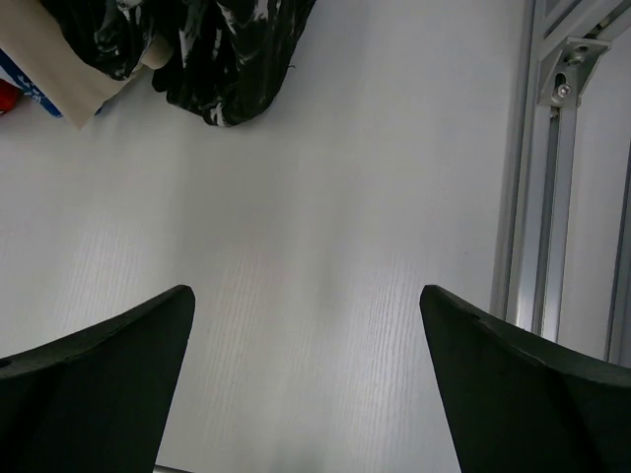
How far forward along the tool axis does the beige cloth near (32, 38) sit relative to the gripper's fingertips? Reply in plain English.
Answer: Something like 169 millimetres.
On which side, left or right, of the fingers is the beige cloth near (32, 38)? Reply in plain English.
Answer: Pretty sure it's left.
